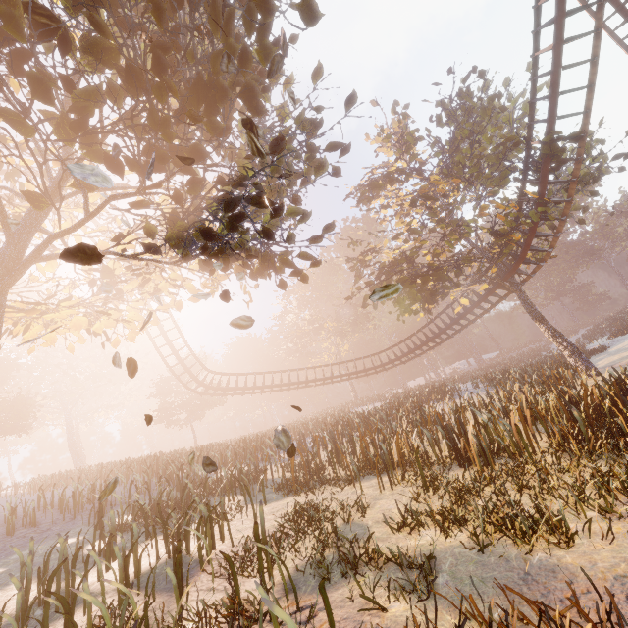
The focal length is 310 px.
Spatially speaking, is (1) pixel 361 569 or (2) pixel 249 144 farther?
(1) pixel 361 569

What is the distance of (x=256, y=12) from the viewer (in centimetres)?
389

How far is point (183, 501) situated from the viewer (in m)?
8.72

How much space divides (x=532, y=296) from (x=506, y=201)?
77013 millimetres

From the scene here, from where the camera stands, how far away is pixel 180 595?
14.6 feet

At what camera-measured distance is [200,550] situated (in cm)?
565

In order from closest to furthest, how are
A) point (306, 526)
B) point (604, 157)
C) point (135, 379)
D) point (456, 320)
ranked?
1. point (306, 526)
2. point (604, 157)
3. point (456, 320)
4. point (135, 379)

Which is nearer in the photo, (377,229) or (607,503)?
(607,503)

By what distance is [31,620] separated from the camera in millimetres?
5059

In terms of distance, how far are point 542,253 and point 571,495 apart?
23.1 m

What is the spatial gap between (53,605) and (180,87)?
8796 mm

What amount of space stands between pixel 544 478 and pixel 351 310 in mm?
44122

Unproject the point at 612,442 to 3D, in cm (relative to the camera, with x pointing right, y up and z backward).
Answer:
(621, -266, -653)

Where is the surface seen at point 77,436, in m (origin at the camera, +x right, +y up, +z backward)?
(-33.18, -17.11, -43.97)

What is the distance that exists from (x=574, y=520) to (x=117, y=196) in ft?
27.3

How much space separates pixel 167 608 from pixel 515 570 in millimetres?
4793

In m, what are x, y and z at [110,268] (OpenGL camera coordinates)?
(-6.05, 1.36, -9.33)

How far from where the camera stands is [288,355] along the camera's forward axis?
56094mm

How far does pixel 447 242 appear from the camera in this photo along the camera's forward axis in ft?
51.0

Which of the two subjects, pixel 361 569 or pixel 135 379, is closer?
pixel 361 569

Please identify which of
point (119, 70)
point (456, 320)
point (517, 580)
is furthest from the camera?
point (456, 320)

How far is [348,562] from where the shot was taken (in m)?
4.57

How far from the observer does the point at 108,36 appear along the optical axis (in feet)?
12.1
